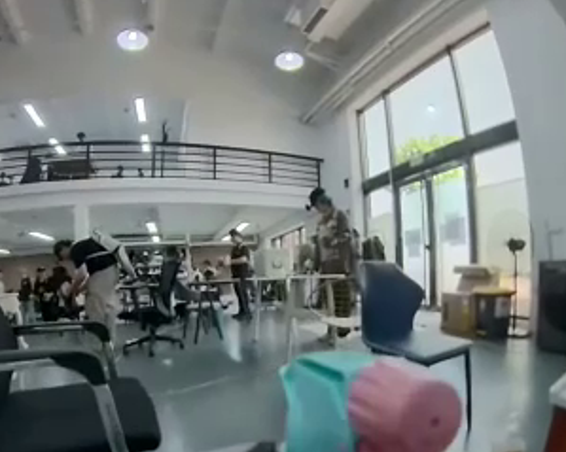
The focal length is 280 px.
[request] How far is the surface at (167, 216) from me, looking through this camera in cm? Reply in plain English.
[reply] Roughly 587 cm from the viewpoint.
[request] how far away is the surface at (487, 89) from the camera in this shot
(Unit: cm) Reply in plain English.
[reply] It's about 342 cm away.
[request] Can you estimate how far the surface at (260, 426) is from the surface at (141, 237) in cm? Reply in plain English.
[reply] Just about 644 cm.
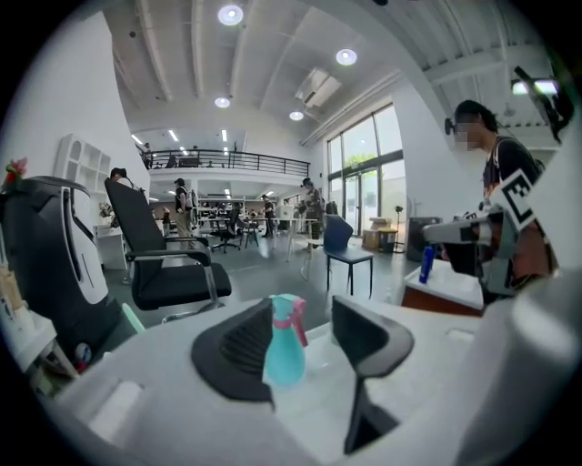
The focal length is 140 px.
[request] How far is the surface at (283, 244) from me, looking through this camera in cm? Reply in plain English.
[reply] Roughly 349 cm from the viewpoint.
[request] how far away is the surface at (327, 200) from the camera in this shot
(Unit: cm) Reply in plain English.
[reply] It's about 551 cm away.
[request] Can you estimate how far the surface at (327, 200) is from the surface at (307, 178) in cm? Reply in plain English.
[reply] Just about 285 cm.
